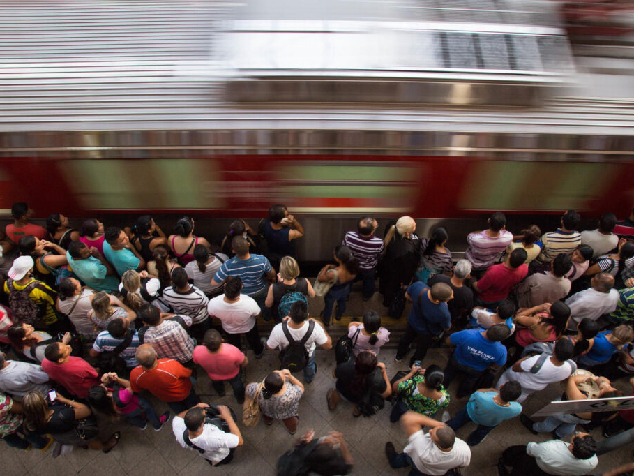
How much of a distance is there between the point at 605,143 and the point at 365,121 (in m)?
2.52

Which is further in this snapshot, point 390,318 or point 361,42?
point 390,318

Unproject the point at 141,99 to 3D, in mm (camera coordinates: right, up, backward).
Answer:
(-1831, 1443, -4320)

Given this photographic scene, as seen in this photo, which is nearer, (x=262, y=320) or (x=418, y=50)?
(x=418, y=50)

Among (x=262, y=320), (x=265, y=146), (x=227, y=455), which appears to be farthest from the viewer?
(x=262, y=320)

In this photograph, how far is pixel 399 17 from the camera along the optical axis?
466 cm

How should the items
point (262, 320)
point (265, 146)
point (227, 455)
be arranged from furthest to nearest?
1. point (262, 320)
2. point (265, 146)
3. point (227, 455)

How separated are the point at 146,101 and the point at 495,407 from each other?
4.38m

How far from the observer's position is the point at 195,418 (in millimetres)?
3022

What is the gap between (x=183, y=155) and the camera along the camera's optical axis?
4.33 metres

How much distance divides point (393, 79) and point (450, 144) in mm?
887

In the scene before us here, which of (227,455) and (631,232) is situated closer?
(227,455)

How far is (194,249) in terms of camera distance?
13.5 ft

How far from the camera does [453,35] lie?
14.7 feet

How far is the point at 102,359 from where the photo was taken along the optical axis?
12.8 feet

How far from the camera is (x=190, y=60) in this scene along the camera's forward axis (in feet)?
15.2

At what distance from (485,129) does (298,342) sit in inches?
111

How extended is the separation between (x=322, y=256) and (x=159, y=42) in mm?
3249

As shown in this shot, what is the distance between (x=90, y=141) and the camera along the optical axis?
422 cm

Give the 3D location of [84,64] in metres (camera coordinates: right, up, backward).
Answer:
(-2.53, 1.89, -4.52)

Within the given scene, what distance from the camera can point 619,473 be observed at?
3382 mm

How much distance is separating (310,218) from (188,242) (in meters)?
1.44

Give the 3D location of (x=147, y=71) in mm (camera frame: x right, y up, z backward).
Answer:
(-1831, 1798, -4480)
